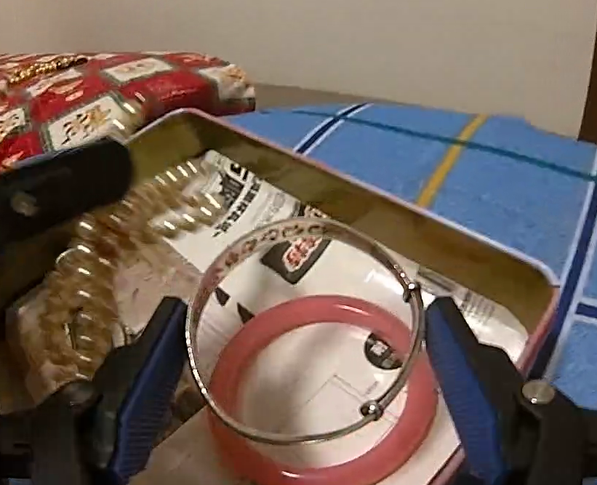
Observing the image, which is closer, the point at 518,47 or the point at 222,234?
the point at 222,234

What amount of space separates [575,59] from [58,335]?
119.6 cm

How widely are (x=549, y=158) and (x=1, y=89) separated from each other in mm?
635

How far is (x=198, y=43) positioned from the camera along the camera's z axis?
1508 millimetres

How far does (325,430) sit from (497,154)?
158 millimetres

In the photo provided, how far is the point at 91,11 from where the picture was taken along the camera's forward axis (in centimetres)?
166.9

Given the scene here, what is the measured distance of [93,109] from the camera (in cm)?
39.3

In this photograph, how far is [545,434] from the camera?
2.45 inches

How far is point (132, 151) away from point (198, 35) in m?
1.484

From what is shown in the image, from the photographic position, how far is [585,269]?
0.514 feet

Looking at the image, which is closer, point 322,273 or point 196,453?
point 196,453

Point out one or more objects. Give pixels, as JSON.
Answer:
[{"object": "silver bangle", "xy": [243, 396]}, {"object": "pink bangle", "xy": [243, 451]}]

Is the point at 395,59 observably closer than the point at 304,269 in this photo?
No

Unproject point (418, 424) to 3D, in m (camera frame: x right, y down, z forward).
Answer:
(0.038, 0.060, 0.133)

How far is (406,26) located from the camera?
3.582ft

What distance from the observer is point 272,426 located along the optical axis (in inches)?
5.74

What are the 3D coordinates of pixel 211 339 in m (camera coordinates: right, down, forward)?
(-0.035, 0.039, 0.175)

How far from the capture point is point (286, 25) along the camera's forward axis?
1279 millimetres
